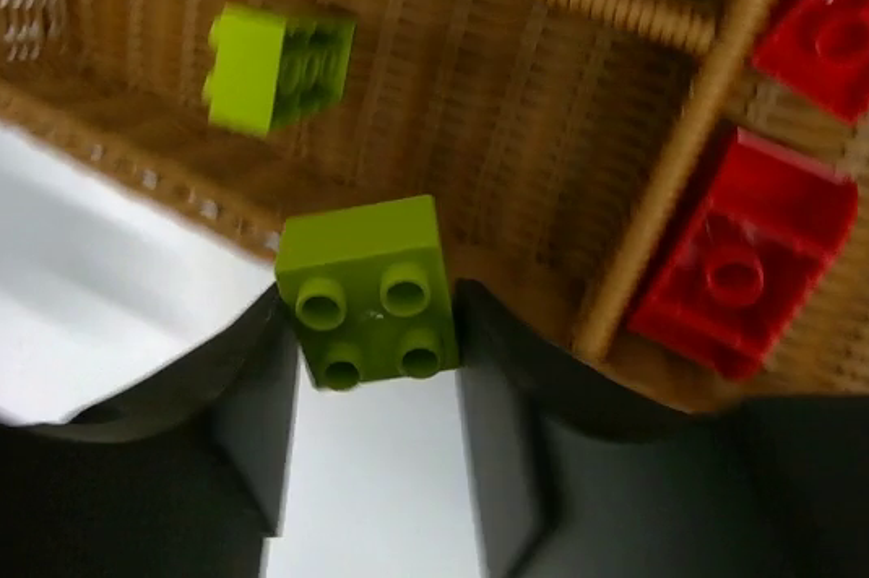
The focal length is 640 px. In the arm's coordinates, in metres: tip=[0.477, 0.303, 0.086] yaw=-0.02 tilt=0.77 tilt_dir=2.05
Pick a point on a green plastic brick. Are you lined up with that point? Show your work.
Green plastic brick: pixel (361, 271)
Spot straight below the gripper: (376, 290)
Gap right in the picture ≈ 0.010 m (measured in the arm's xy plane; from this camera angle, the point appears left of the landing spot)
Gap up in the picture ≈ 0.013 m
Picture right, in the arm's axes = (cos(yaw), sin(yaw)) = (cos(-0.02), sin(-0.02)) = (1.000, -0.020)
Picture up, in the arm's axes = (-sin(yaw), cos(yaw)) = (0.020, 1.000)
Move = gap right · picture right + gap up · picture up = 0.010 · (1.000, -0.020) + 0.013 · (0.020, 1.000) = (0.010, 0.013) m
Goal = tip + move = (0.477, 0.303) + (0.010, 0.013) = (0.487, 0.316) m
Distance to move = √(0.010² + 0.013²) = 0.016 m
Lined up (within 0.02 m)? 0.016 < 0.02, so yes
